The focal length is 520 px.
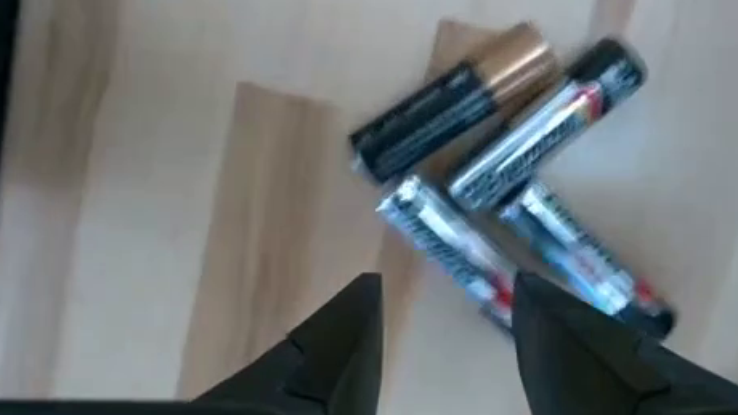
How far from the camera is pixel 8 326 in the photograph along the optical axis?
140 millimetres

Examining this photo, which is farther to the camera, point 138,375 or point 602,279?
point 138,375

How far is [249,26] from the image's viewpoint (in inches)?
4.92

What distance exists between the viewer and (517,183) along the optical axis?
11.6 centimetres

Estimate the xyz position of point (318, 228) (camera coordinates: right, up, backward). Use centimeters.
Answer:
(-1.3, -0.5, -13.1)

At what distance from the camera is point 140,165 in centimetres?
13.1

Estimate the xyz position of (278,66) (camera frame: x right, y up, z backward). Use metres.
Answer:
(-0.022, 0.034, -0.126)

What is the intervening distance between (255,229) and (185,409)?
0.319 ft

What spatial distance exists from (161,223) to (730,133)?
143mm

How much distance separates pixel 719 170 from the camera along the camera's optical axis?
124mm

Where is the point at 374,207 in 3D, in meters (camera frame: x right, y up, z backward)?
(0.001, 0.000, -0.130)

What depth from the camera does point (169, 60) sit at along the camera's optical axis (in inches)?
5.00

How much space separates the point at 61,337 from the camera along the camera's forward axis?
139 millimetres

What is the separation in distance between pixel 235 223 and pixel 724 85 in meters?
0.124

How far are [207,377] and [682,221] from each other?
0.128 m

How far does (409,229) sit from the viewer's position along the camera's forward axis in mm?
116

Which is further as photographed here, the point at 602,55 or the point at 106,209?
the point at 106,209

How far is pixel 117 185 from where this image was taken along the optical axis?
0.132 m

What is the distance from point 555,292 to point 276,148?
0.073 m

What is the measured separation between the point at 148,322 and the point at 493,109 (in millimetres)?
102
